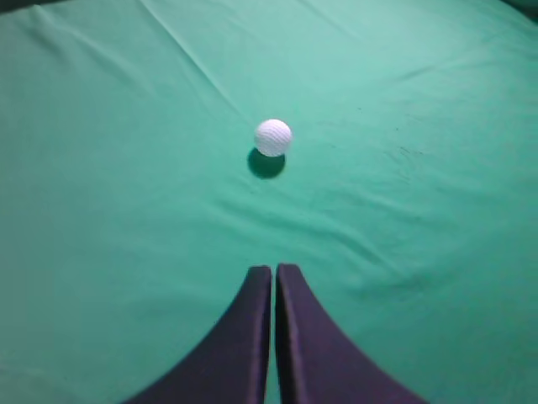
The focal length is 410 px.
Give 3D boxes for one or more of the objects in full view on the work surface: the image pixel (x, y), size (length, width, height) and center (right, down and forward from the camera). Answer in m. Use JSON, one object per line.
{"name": "white golf ball", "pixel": [273, 137], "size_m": [0.036, 0.022, 0.043], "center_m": [0.004, -0.062, 0.432]}

